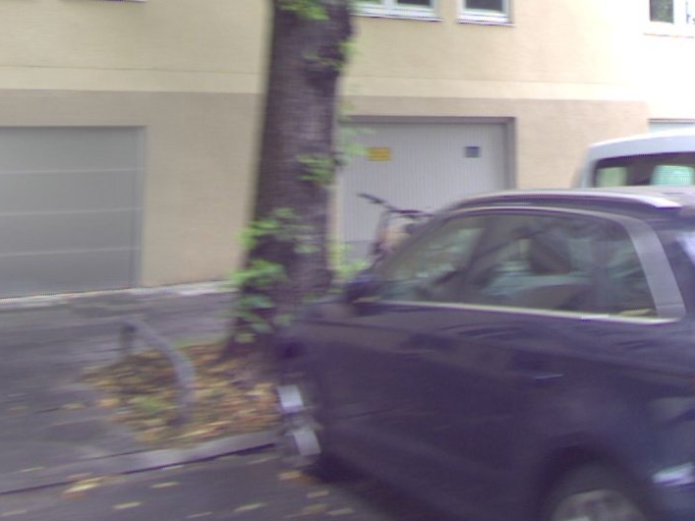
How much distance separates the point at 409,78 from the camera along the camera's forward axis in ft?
44.9

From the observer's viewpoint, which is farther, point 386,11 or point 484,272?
point 386,11

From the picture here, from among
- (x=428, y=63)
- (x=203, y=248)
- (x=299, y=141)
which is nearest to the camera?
(x=299, y=141)

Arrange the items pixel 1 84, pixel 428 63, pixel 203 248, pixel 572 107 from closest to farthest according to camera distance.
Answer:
1. pixel 1 84
2. pixel 203 248
3. pixel 428 63
4. pixel 572 107

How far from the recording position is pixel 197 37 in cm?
1242

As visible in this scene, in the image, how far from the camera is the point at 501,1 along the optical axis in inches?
561

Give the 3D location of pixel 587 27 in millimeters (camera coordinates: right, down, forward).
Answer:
(3826, -3555, 14840)

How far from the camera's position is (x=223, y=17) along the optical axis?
41.0 feet

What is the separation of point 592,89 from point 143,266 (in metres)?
7.36

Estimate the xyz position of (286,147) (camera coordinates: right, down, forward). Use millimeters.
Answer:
(-420, -772, 6916)

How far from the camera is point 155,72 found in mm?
12267

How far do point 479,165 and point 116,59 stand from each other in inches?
215

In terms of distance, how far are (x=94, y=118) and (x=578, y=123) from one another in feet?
23.9

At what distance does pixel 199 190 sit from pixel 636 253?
10128mm

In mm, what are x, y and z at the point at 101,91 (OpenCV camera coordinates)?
(-2957, -1985, 12039)

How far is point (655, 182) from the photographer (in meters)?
3.31

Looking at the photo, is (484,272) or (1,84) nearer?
(484,272)

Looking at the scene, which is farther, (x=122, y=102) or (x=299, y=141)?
(x=122, y=102)

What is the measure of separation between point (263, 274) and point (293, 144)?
0.90 meters

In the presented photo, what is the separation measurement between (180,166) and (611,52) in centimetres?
715

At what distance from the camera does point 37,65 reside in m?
11.7

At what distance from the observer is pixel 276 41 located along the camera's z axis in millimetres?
6875

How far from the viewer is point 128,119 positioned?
12279mm
